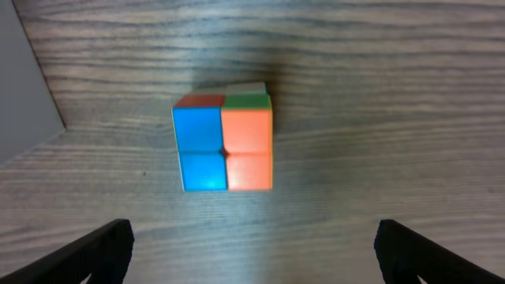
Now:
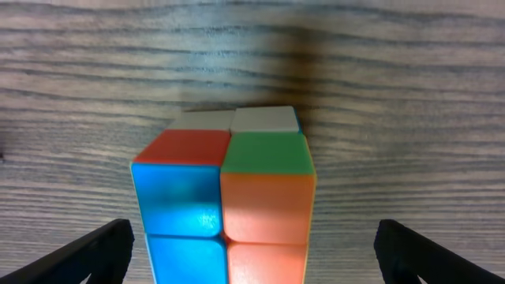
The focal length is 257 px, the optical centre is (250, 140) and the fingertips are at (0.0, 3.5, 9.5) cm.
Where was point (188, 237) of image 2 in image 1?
[204, 152]
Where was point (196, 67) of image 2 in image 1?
[201, 58]
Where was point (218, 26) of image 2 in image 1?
[214, 32]
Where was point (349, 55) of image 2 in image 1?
[297, 48]
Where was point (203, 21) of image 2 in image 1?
[205, 29]
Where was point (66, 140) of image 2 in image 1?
[111, 112]
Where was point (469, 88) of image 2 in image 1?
[374, 67]
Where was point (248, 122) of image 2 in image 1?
[235, 89]
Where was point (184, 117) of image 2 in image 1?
[193, 91]
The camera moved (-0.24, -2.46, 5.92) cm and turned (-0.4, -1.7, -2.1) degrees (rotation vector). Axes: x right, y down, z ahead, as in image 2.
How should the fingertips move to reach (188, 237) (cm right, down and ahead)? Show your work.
In image 1: (204, 152)
Lens distortion: small
Corrected for the turn = (204, 152) rotated by (0.4, 1.7, 2.1) degrees = (211, 149)
Parallax in y = 149 − 237 = -88 px
Pixels from centre = 149 − 140 = 9 px
Depth = (focal length × move down − pixels from centre × move ahead) / parallax = (257 × (-2.46) − 9 × 5.92) / (-88) = (-632.22 − 53.28) / (-88) = -685.5 / (-88) = 7.8 cm
Right of the camera = (x − centre x) × depth / focal length = (188 − 250) × 7.8 / 257 = -1.9 cm
Down from the camera = (y − centre y) × depth / focal length = (237 − 140) × 7.8 / 257 = 2.9 cm
From the fingertips = (right, down, depth) − fingertips = (-1.9, 2.9, 7.8) − (0.0, 3.5, 9.5) = (-1.9, -0.6, -1.7) cm
If I closed now, would that point be between the fingertips? maybe
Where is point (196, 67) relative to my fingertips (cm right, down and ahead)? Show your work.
In image 1: (201, 58)
Lens distortion: small
Corrected for the turn = (201, 58) rotated by (0.4, 1.7, 2.1) degrees = (212, 55)
Parallax in x = 212 − 196 = 16 px
Pixels from centre = 212 − 250 = -38 px
Depth = (focal length × move right − pixels from centre × move ahead) / parallax = (257 × (-0.24) − (-38) × 5.92) / 16 = (-61.68 − (-224.96)) / 16 = 163.28 / 16 = 10.2 cm
Right of the camera = (x − centre x) × depth / focal length = (196 − 250) × 10.2 / 257 = -2.1 cm
Down from the camera = (y − centre y) × depth / focal length = (67 − 140) × 10.2 / 257 = -2.9 cm
From the fingertips = (right, down, depth) − fingertips = (-2.1, -2.9, 10.2) − (0.0, 3.5, 9.5) = (-2.1, -6.4, 0.7) cm
If I closed now, would that point be between the fingertips? no
